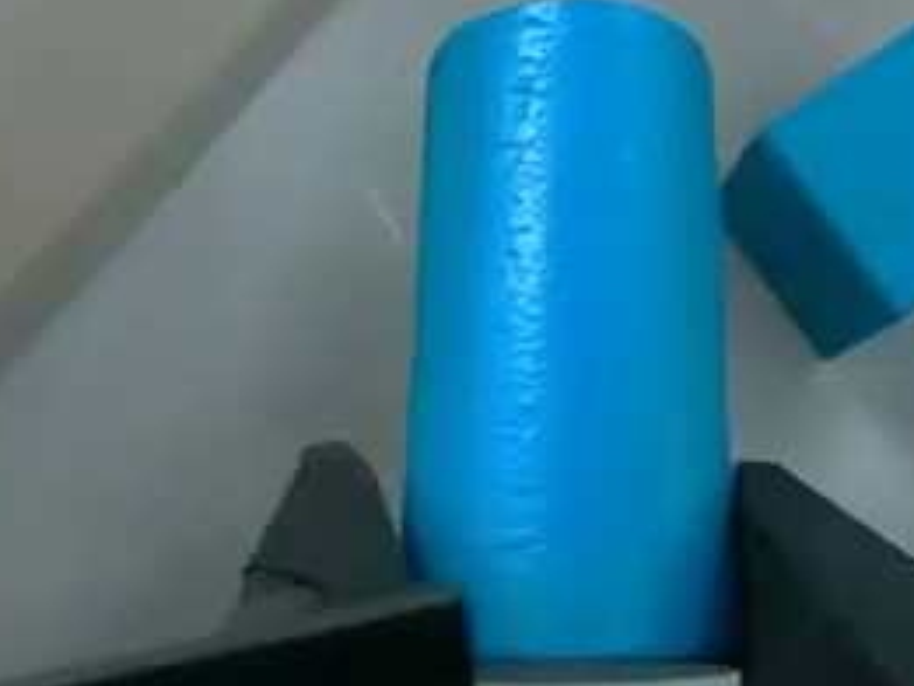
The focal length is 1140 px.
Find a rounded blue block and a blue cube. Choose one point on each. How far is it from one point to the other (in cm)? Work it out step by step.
Rounded blue block: pixel (569, 421), depth ~ 9.4 cm
Blue cube: pixel (891, 180), depth ~ 14.2 cm
Difference in the image plane ~ 4.8 cm
Depth difference = 14.2 - 9.4 = 4.8 cm
Straight-line distance = sqrt(difference in the image plane**2 + depth difference**2) = sqrt(4.8**2 + 4.8**2) = 6.8 cm
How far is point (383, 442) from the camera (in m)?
0.15
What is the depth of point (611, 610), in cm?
9.0
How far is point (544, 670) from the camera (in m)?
0.09
